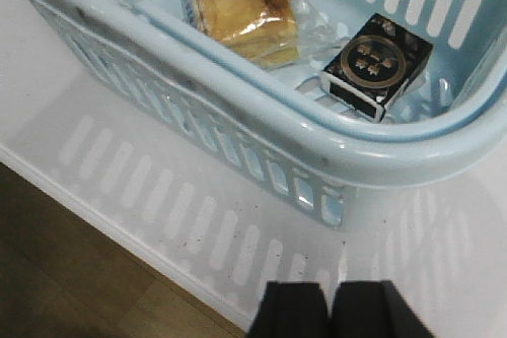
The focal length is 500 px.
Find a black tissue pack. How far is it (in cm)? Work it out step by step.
Location: (376, 65)
Opposite edges: (345, 103), (406, 29)
Apparent size = √((406 - 345)² + (103 - 29)²) = 96 px
True size ≈ 7.4 cm
Depth = focal length · true size / apparent size = 500 · 7.4 / 96 = 38.5 cm
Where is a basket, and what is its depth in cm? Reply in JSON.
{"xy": [405, 151], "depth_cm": 16.3}
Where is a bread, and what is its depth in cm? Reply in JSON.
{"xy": [245, 2], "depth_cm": 35.3}
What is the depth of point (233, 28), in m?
0.35
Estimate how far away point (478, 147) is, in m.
0.17
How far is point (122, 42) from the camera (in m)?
0.19
